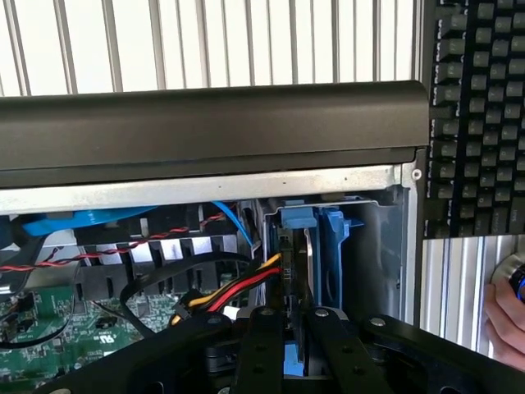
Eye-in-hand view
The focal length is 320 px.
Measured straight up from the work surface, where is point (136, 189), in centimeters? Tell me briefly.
It's 17.4 centimetres up.

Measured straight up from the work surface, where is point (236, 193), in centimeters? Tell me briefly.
It's 17.4 centimetres up.

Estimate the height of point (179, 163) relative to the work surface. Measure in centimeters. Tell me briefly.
Its height is 17.4 centimetres.

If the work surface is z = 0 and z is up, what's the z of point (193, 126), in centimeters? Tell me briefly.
Its height is 17.4 centimetres.

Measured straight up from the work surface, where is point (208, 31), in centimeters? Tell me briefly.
It's 0.0 centimetres up.

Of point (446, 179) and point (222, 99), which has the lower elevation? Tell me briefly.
Point (446, 179) is lower.

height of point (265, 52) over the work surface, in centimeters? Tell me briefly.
It's 0.0 centimetres up.

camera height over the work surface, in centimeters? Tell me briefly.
It's 31.5 centimetres up.

